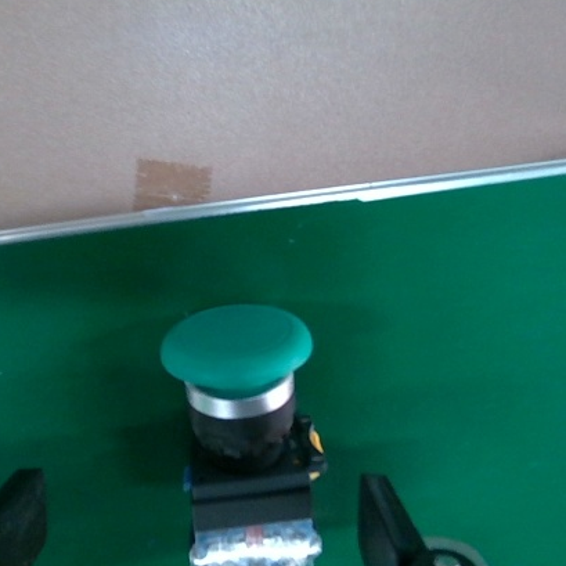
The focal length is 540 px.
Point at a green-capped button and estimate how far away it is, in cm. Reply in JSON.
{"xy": [229, 350], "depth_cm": 14.1}
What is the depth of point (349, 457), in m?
0.169
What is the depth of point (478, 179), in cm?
15.1
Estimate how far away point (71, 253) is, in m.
0.146
